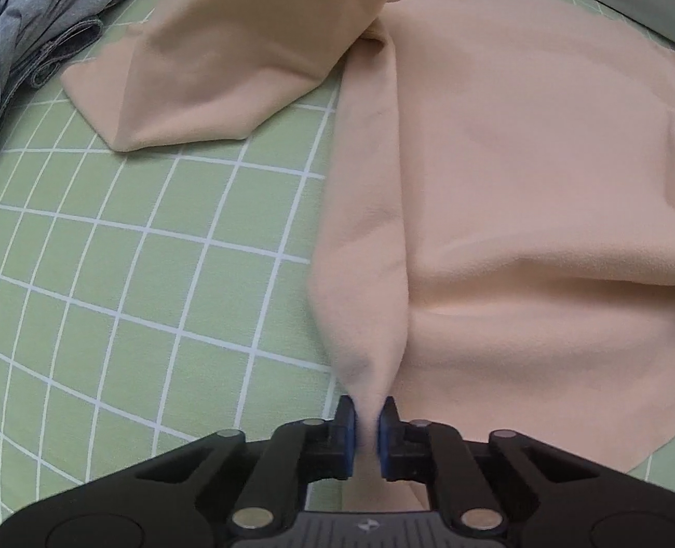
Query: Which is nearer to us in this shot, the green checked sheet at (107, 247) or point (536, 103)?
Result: The nearer one is the green checked sheet at (107, 247).
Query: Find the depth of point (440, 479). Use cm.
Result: Depth: 6.9 cm.
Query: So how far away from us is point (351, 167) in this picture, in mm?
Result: Close to 172 mm.
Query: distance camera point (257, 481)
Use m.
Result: I'd say 0.068 m.
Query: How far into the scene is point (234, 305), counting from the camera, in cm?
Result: Depth: 17.5 cm.
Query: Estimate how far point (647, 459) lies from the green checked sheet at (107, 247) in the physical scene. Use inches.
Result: About 12.4 in, straight-line.
